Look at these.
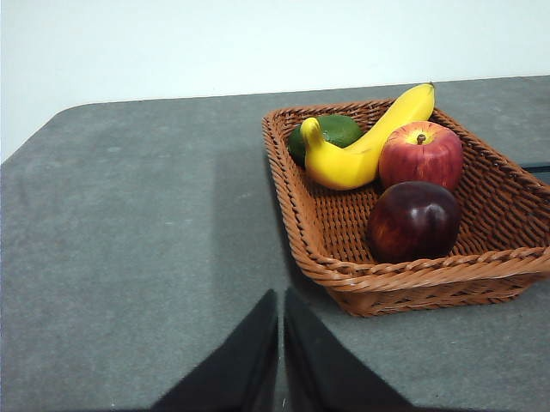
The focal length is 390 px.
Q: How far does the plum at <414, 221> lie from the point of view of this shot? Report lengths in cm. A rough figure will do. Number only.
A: 27
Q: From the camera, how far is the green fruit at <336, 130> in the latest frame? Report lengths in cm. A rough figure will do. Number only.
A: 40
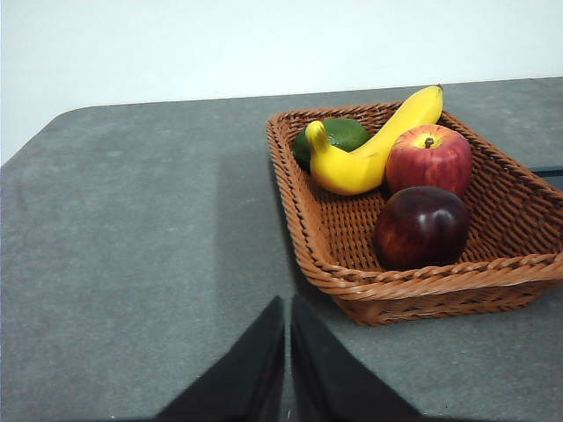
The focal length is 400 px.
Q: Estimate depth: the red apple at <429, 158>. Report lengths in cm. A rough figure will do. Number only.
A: 32
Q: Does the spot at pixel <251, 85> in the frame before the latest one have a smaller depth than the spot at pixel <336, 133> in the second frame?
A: No
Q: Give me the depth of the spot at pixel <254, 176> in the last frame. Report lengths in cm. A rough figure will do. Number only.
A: 45
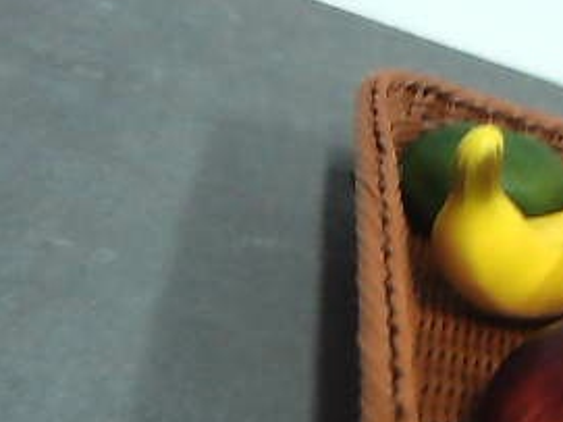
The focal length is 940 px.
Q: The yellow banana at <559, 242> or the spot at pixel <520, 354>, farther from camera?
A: yellow banana at <559, 242>
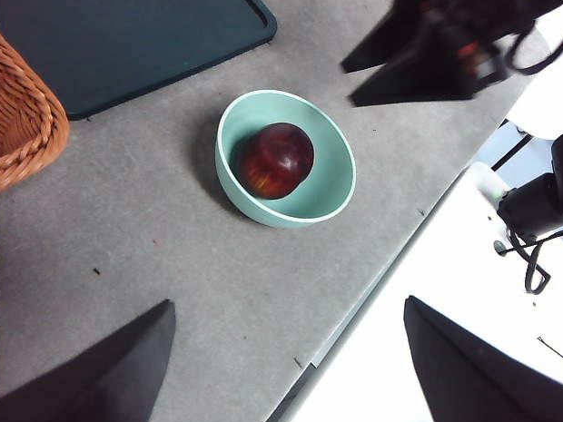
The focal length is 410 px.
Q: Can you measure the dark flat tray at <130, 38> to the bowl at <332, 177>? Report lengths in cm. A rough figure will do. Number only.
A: 22
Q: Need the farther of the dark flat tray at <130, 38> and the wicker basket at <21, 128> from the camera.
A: dark flat tray
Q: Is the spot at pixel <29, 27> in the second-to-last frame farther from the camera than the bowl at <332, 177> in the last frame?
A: Yes
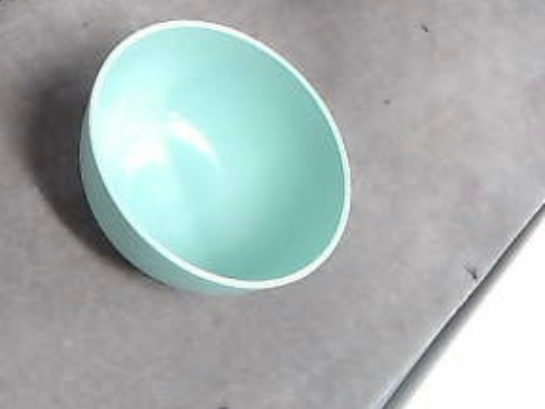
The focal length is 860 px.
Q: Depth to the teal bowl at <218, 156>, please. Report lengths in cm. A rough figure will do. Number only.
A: 41
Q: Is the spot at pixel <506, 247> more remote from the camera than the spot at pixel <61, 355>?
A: Yes
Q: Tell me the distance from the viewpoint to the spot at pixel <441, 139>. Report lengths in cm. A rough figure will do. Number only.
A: 51
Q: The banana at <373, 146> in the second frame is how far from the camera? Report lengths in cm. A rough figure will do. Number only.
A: 38
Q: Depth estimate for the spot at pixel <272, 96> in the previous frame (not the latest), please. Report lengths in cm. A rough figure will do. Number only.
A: 35
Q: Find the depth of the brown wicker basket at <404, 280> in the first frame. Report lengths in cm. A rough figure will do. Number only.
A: 23
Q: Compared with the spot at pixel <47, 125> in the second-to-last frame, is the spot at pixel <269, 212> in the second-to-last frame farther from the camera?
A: Yes
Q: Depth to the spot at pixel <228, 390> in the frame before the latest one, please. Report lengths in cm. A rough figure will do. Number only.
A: 29
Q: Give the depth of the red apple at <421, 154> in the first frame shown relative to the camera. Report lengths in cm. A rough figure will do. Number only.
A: 32
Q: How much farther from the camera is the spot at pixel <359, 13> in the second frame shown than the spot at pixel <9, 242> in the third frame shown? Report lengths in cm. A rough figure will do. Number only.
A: 28
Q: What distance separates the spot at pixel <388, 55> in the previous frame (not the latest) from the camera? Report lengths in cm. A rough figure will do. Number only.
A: 33
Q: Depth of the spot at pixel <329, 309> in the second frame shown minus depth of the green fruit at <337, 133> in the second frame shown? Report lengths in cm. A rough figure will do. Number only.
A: -12
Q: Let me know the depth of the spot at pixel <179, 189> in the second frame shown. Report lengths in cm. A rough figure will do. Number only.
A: 43
